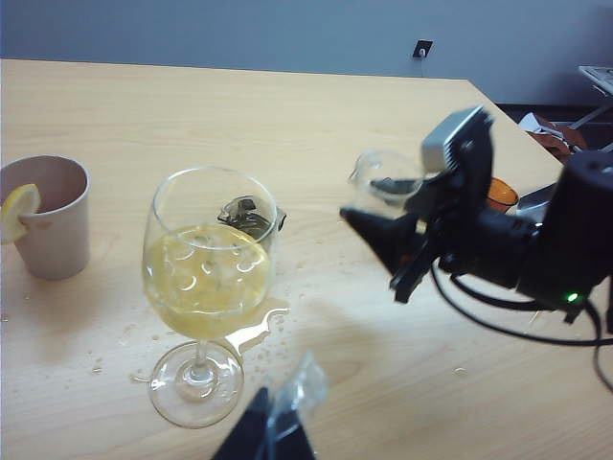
The Euclidean distance from the gripper fingertips to the cup near [54, 249] is 0.35 m.
